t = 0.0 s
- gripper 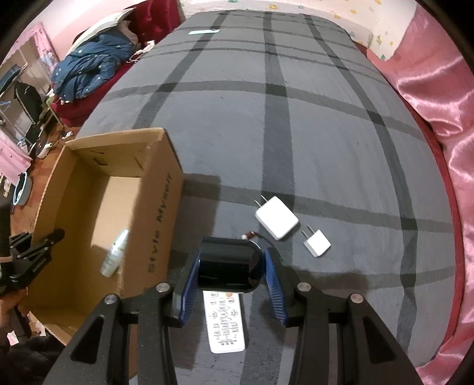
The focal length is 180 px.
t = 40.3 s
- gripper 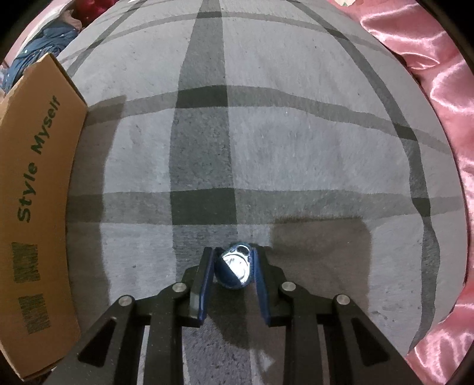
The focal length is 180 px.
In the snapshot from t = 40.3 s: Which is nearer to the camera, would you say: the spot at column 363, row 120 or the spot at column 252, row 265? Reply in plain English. The closer one is the spot at column 252, row 265.
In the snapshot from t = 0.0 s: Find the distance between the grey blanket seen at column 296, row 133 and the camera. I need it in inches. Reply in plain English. 12.9 inches or so.
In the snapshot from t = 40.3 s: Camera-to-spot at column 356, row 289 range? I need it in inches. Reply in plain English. Its depth is about 5.2 inches.
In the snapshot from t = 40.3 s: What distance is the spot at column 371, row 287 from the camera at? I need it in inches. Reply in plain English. Depth: 5.2 inches.
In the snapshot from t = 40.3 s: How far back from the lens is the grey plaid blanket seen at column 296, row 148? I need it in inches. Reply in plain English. 6.2 inches, roughly.
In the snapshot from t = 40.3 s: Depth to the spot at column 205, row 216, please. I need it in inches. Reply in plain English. The depth is 5.6 inches.
